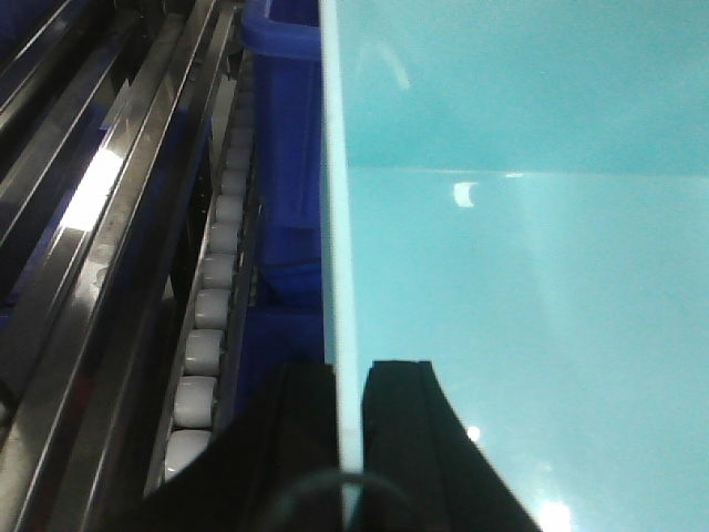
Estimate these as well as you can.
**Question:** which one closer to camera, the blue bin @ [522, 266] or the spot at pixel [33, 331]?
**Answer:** The blue bin @ [522, 266] and the spot at pixel [33, 331] differ in depth, and the closer of them is the blue bin @ [522, 266].

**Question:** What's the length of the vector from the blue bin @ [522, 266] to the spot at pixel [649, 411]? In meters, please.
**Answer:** The actual distance between the blue bin @ [522, 266] and the spot at pixel [649, 411] is close to 0.070 m.

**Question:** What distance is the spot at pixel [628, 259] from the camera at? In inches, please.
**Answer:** The camera sees the spot at pixel [628, 259] at a depth of 9.1 in.

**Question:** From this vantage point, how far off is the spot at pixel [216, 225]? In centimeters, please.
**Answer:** In camera coordinates, the spot at pixel [216, 225] has a depth of 47.9 cm.

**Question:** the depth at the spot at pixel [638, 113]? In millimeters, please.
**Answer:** The spot at pixel [638, 113] appears at a camera distance of 220 mm.

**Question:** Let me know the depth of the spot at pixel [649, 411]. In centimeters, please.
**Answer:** The distance from the camera to the spot at pixel [649, 411] is 20.8 cm.

